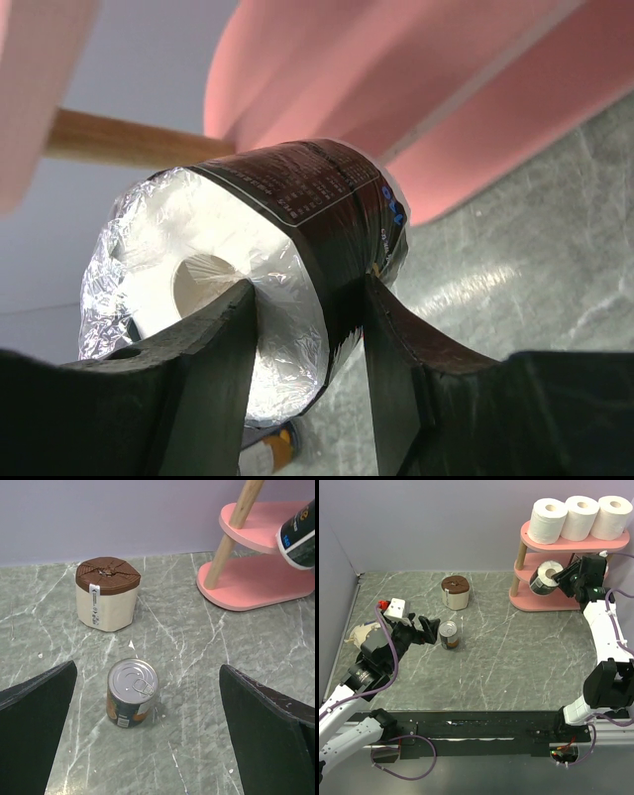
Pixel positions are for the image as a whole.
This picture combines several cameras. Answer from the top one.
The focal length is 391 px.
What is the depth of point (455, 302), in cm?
38.7
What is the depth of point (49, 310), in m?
0.857
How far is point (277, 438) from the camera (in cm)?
50.1
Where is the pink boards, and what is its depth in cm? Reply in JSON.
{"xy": [396, 89], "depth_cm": 20.7}
